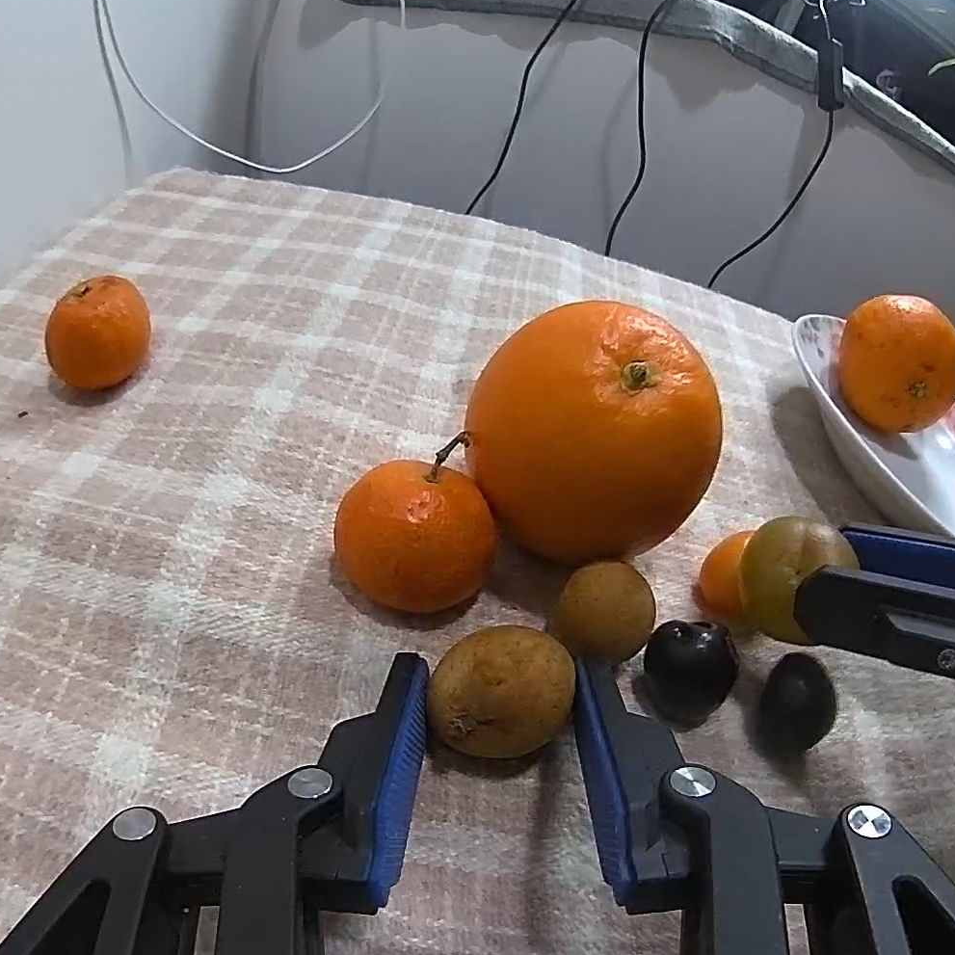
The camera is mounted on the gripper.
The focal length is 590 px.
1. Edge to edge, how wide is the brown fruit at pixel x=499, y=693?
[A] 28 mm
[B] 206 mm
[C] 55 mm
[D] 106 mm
[A]
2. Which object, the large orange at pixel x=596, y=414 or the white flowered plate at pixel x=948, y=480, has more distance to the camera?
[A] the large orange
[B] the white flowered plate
[B]
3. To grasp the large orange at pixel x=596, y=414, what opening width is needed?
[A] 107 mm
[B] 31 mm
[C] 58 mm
[C]
